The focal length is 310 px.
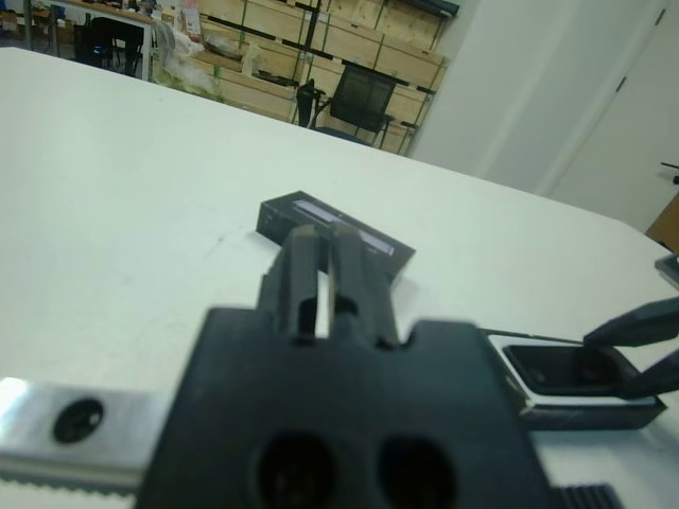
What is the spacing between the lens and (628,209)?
6.218 feet

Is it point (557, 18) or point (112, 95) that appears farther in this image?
point (557, 18)

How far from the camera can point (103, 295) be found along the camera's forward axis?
0.499ft

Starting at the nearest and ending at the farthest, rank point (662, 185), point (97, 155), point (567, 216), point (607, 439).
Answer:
point (607, 439), point (97, 155), point (567, 216), point (662, 185)

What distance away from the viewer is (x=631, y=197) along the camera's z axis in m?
1.89

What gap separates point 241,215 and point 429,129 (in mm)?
2483

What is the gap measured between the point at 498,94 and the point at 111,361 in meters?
2.77

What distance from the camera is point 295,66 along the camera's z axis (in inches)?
95.40

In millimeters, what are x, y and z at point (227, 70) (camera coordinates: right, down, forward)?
(-668, -1328, 2238)

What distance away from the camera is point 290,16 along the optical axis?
227.7 centimetres

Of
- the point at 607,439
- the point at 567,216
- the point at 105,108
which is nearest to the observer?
the point at 607,439

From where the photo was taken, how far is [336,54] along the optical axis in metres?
2.35

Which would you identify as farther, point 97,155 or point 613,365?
point 97,155

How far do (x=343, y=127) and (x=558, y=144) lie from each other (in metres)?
1.65

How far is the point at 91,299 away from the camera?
0.15 metres

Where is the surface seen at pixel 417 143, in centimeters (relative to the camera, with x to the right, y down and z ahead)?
(75.6, -87.8, 244.8)

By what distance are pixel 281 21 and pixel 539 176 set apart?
231.5 cm

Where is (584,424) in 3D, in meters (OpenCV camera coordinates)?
(0.138, 0.089, 0.160)

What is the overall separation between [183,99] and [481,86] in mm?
2362

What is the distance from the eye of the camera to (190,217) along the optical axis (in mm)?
232

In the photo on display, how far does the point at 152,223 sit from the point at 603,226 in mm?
839

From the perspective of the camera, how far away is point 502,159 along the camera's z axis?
2440 mm
